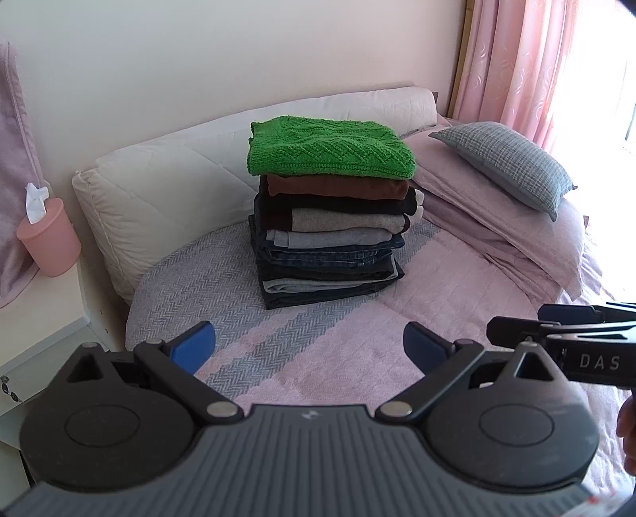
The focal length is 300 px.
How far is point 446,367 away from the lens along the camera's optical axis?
77 mm

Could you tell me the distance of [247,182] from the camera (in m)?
0.716

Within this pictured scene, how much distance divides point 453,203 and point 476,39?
1.308 meters

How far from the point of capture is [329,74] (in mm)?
926

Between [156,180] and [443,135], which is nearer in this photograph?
[156,180]

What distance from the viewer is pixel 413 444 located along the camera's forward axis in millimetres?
48

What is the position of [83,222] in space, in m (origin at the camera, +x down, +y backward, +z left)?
(-0.086, -0.622, 0.598)

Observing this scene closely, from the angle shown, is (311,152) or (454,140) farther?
(454,140)

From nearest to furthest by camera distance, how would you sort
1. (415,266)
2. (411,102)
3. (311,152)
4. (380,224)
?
(311,152) → (380,224) → (415,266) → (411,102)

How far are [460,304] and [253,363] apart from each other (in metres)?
0.462

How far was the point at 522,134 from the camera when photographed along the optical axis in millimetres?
1218

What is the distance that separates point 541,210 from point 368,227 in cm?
47.5

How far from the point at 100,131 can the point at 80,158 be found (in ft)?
0.277

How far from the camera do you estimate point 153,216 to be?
0.600 meters

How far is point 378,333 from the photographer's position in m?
0.553

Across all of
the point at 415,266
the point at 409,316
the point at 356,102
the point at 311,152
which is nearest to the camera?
the point at 311,152

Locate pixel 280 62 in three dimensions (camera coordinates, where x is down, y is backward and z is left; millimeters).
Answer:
(-597, -782, 85)

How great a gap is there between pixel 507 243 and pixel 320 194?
53.8 centimetres

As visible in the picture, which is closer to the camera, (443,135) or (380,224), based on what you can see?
(380,224)

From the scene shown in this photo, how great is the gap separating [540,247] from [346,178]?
0.549 m

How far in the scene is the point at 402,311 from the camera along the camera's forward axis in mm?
606

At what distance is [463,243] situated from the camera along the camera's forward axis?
2.389 ft

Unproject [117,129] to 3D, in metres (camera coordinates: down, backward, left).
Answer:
(-0.313, -0.580, 0.475)
